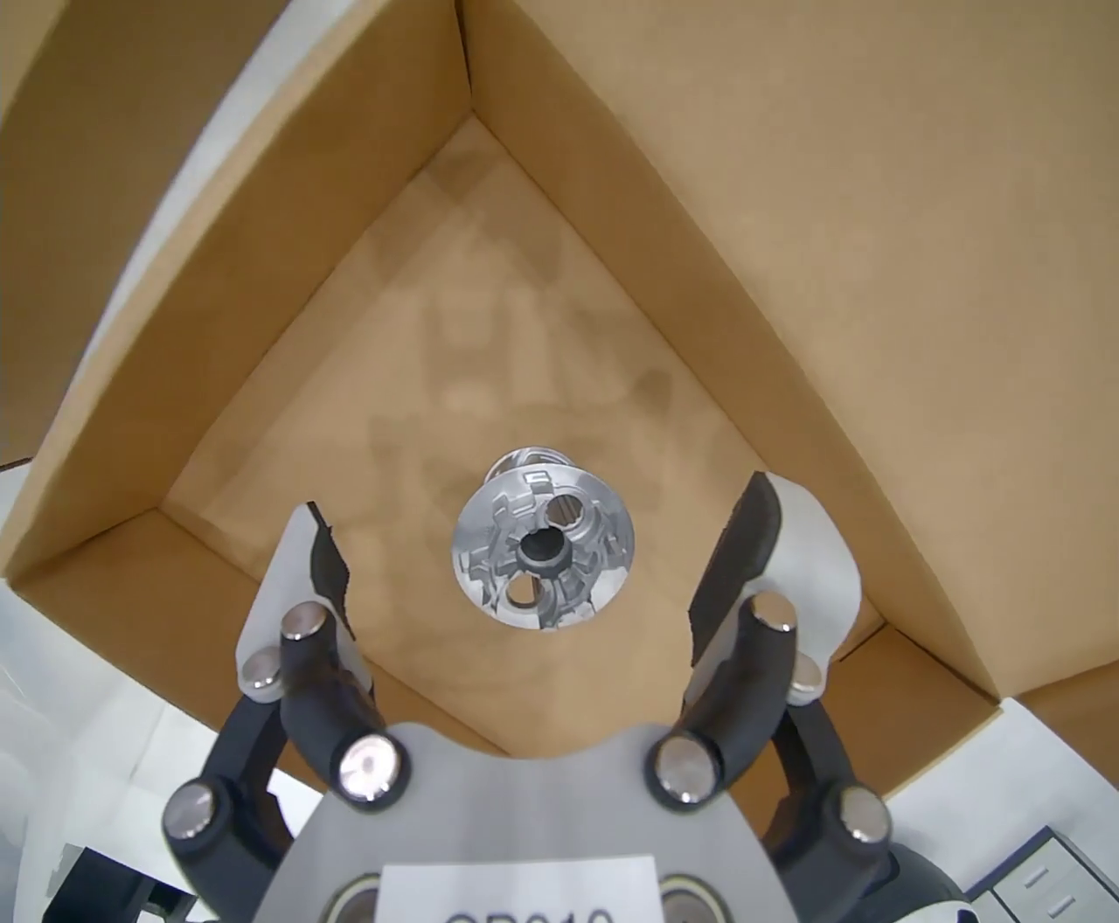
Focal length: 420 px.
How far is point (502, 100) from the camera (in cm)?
11.9
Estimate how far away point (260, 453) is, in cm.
17.4
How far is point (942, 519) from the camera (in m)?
0.121
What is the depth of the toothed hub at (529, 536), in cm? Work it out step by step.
True span: about 5.5 cm
Endpoints: (471, 498), (614, 593)
Apparent span = sqrt((614 - 471)^2 + (593 - 498)^2) = 172 px
Depth = focal length * true span / apparent span = 420 * 5.5 / 172 = 13.4 cm
